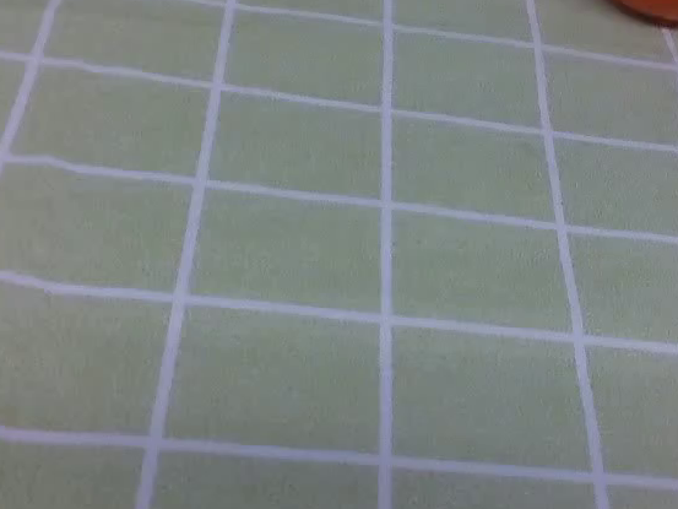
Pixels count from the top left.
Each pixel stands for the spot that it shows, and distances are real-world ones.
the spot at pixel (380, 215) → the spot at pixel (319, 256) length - 2.3 centimetres.
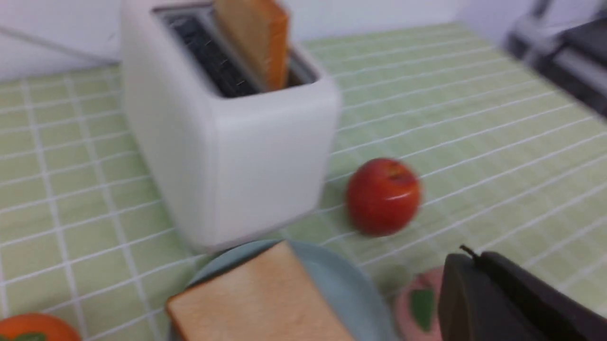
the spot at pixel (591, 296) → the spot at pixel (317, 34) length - 59.0 centimetres.
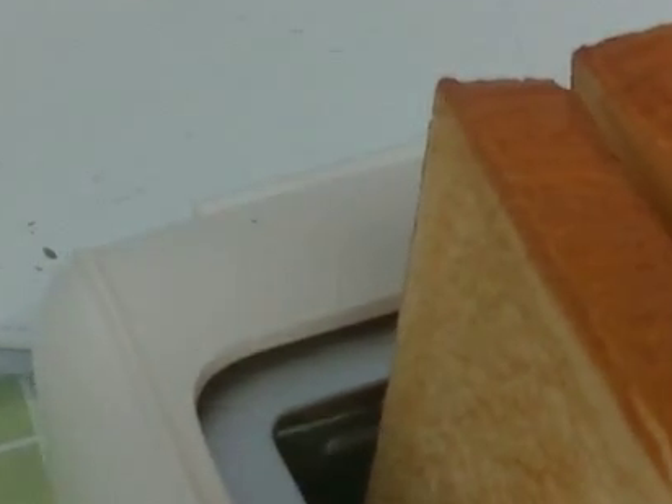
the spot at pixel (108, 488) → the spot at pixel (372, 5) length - 24.6 centimetres.
